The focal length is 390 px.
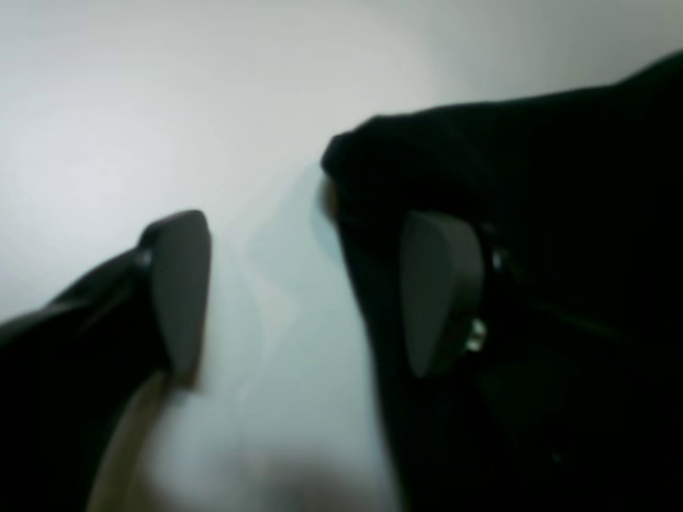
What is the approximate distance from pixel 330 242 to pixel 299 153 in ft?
0.10

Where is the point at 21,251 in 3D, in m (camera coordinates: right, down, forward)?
(-0.080, -0.001, 0.089)

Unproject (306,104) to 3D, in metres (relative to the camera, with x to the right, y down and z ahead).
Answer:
(-0.012, -0.051, 0.129)

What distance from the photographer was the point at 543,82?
0.18 metres

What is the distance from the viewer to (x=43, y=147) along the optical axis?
9.5 centimetres

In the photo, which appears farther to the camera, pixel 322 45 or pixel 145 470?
pixel 322 45

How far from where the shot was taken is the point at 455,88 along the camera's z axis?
0.16 metres

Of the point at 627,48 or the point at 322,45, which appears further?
the point at 627,48

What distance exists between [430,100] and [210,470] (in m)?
0.14

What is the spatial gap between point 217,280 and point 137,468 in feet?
0.17

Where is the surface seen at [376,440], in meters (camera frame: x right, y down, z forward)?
(0.011, 0.058, 0.122)

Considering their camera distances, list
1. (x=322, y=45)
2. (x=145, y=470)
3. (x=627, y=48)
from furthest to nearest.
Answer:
(x=627, y=48), (x=322, y=45), (x=145, y=470)

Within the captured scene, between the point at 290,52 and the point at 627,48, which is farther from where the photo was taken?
the point at 627,48

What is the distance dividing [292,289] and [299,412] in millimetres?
37

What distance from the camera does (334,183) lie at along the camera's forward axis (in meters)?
0.13

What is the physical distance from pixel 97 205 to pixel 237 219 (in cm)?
3.8

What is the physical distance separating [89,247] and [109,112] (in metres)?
0.04

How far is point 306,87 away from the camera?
0.426 ft

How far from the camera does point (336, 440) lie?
0.12 metres

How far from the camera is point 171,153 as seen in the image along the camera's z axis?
0.355 feet

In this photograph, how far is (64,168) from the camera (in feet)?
0.32

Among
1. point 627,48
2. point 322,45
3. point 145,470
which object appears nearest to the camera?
point 145,470

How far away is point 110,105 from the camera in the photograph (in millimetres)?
104
